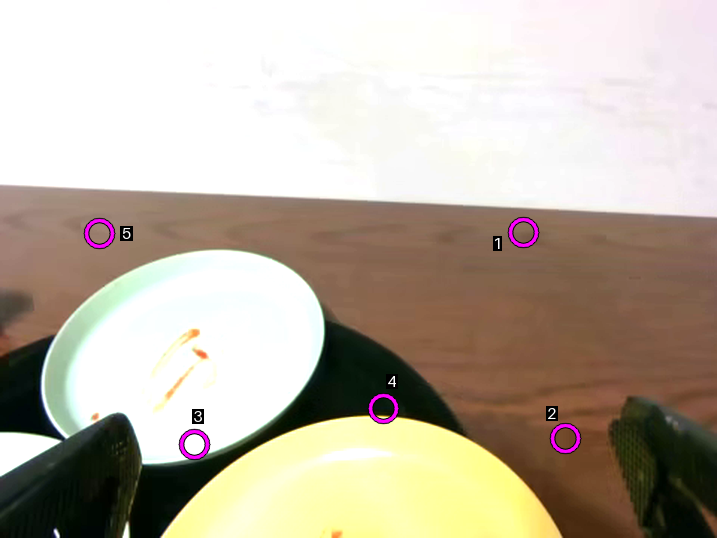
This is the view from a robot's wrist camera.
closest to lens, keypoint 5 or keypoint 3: keypoint 3
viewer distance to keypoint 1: 0.541 m
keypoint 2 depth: 0.297 m
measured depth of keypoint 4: 0.308 m
